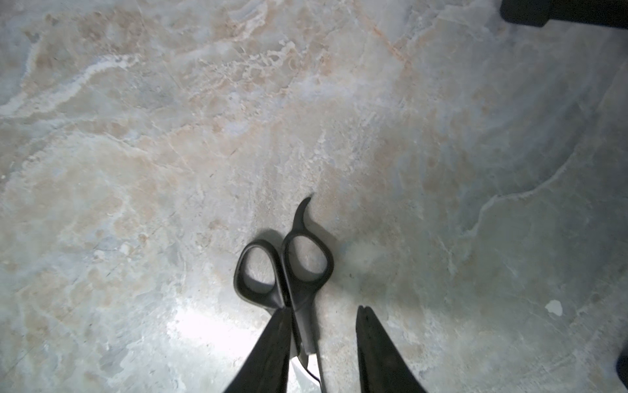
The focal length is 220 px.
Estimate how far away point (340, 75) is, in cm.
12.0
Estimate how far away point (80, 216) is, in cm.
12.8
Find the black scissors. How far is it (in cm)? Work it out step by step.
Location: (293, 292)
Edge pixels: (234, 285), (315, 294)
Size in the image = √((315 − 234)² + (294 − 285)²) = 81 px
Actual size ≈ 4.6 cm
Depth = focal length × actual size / size in the image = 220 × 4.6 / 81 = 12.5 cm
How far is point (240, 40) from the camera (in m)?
0.122
